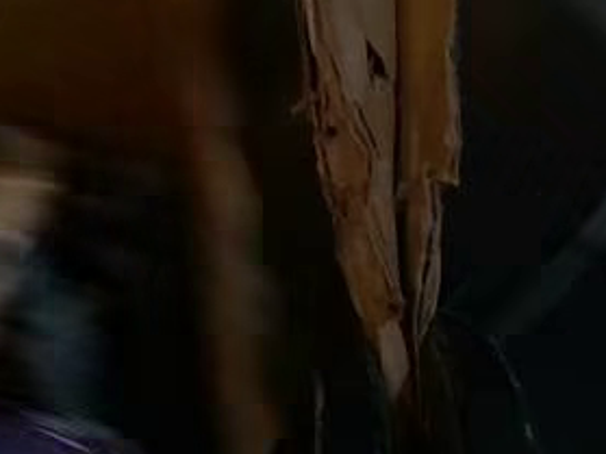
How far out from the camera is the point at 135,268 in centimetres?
39.5

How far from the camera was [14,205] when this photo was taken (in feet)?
1.31

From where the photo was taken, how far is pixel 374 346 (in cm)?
8.9

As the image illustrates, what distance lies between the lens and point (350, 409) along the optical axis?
8.1cm

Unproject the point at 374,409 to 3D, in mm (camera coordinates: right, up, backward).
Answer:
(7, -17, -82)

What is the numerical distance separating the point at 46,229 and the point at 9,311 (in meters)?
0.06

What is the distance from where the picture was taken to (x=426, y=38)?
0.12 metres

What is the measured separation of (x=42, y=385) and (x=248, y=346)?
84 millimetres

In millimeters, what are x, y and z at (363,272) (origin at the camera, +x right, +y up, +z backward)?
(7, -5, -95)

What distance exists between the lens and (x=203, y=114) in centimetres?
37.1

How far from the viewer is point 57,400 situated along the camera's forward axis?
0.33 meters

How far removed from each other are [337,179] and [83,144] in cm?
39.2

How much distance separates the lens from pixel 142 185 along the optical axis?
437 millimetres

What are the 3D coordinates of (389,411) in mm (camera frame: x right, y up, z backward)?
(8, -17, -83)

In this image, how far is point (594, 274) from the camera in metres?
1.01
